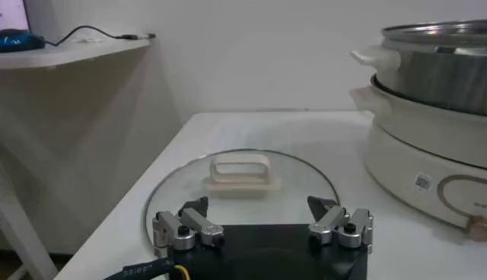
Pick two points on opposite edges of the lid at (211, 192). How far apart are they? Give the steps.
True size ≈ 28.9 cm
Edges: (148, 199), (328, 180)
Size in pixels = √((328 - 148)² + (199 - 180)²) = 181 px
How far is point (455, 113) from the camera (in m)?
0.25
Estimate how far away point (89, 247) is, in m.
0.31
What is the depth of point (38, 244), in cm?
90.5
